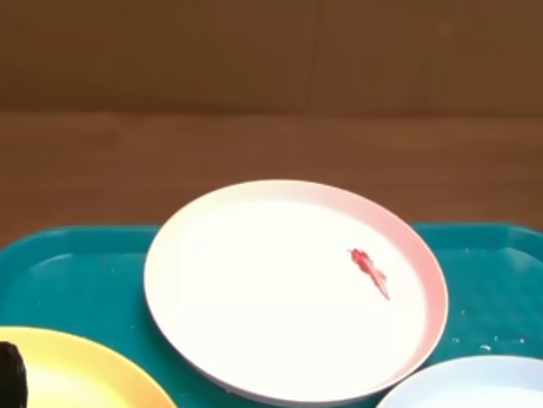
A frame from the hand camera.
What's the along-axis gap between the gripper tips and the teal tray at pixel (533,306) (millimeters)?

About 220 mm along the axis.

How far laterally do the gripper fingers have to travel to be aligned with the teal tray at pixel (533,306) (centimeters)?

Roughly 16.4 cm right.

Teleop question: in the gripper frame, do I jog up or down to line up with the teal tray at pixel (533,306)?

Go down.

